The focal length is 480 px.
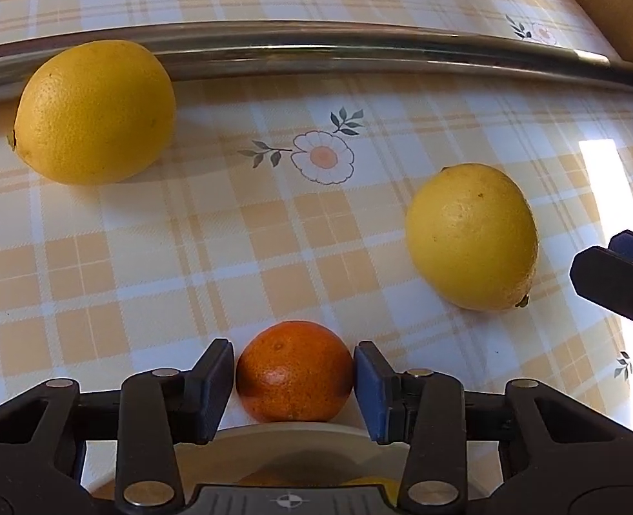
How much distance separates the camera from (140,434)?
0.248ft

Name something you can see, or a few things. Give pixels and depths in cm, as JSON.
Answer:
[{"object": "beige plate", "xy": [287, 437], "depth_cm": 13.6}, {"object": "small orange mandarin", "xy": [293, 372], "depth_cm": 13.8}]

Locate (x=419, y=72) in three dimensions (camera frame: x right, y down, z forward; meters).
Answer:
(0.060, -0.105, 0.259)

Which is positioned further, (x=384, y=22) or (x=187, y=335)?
(x=384, y=22)

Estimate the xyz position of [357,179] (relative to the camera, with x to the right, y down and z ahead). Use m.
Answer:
(0.019, -0.036, 0.223)

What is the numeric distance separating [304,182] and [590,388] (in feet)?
0.60

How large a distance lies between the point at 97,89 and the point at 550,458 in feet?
0.53

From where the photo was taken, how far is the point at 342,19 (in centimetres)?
27.2

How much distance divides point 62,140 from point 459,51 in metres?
0.22

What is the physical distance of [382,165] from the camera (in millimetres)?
231

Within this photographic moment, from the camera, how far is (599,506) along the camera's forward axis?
0.175 ft

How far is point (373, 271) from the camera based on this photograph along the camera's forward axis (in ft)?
0.68

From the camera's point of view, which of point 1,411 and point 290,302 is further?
point 290,302

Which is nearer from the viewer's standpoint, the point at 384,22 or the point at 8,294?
the point at 8,294

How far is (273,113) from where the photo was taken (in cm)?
22.3

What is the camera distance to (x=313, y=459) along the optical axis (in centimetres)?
14.2

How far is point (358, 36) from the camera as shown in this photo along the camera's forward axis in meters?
0.23

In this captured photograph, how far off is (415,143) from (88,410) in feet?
0.68
